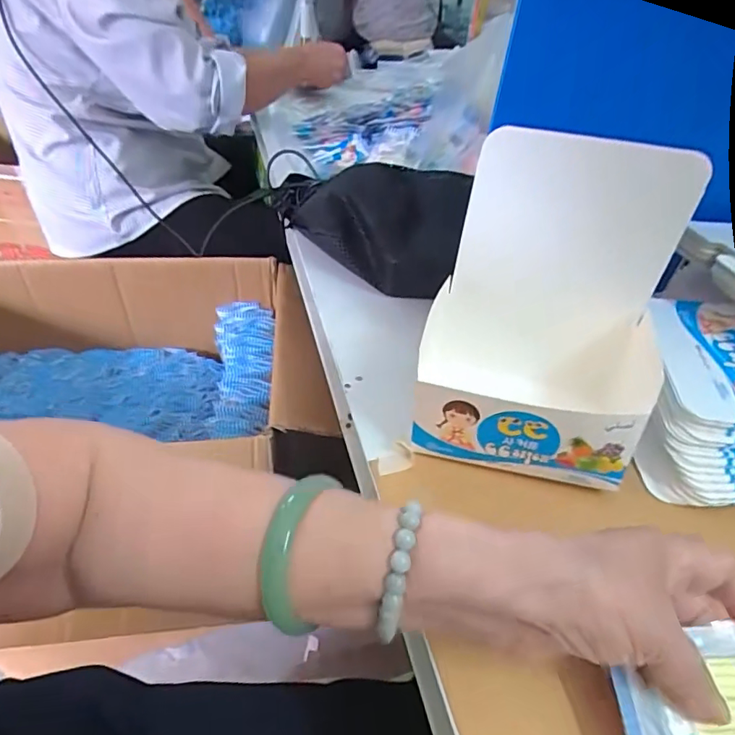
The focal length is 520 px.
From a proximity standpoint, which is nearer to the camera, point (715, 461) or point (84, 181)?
point (715, 461)

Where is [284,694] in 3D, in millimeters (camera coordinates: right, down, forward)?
(-70, 278, 439)

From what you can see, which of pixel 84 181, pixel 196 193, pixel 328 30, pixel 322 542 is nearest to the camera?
pixel 322 542

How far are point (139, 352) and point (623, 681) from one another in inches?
30.51

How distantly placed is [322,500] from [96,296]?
0.66 m

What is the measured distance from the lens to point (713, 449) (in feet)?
1.12

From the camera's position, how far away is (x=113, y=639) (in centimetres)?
44.4

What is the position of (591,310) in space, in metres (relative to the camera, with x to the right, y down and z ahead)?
(0.166, -0.042, 0.383)

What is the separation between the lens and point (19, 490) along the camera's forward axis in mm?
227

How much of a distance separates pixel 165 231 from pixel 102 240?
0.14 metres

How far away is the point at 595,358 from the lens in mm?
395

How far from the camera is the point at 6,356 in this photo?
0.80 metres

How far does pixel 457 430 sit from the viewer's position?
1.120 feet

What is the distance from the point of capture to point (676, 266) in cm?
50.5

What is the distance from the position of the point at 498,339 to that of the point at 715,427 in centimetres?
15.6

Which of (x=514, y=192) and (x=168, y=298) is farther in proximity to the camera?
(x=168, y=298)

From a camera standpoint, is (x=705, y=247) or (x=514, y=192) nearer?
(x=514, y=192)

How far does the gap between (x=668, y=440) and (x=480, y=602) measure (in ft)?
0.68

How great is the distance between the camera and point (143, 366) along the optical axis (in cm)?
81.1

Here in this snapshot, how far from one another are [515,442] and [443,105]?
47.2 cm

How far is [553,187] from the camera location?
1.105ft

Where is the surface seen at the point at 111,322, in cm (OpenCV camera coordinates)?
(-39.9, -7.0, 80.2)

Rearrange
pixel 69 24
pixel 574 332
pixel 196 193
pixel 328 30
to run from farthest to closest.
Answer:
1. pixel 328 30
2. pixel 196 193
3. pixel 69 24
4. pixel 574 332
